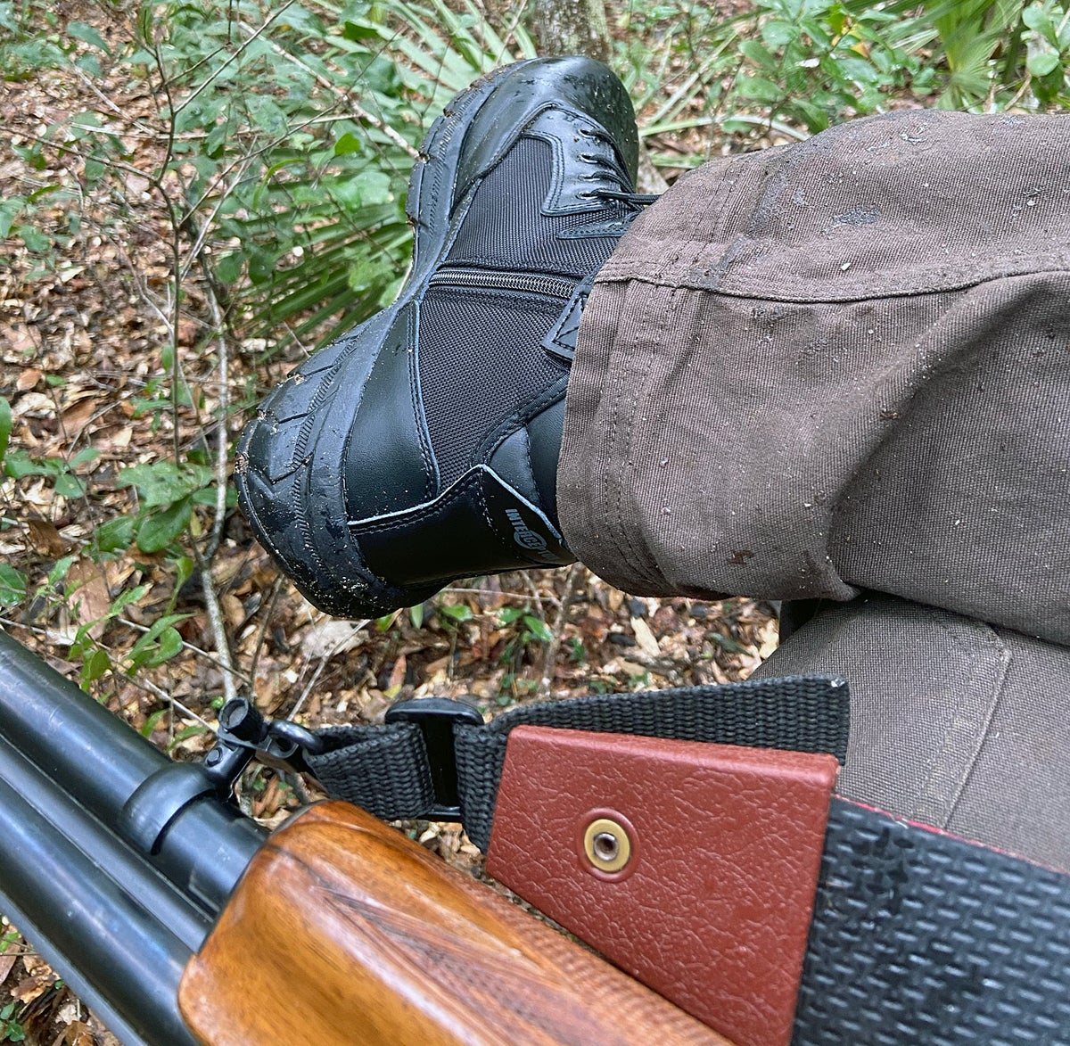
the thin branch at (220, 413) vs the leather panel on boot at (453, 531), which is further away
The thin branch
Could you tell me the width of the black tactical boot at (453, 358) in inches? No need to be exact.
4 inches
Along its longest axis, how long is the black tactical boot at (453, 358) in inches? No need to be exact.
11 inches
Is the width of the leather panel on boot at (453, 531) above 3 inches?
No
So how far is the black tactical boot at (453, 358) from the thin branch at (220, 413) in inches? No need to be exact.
11 inches
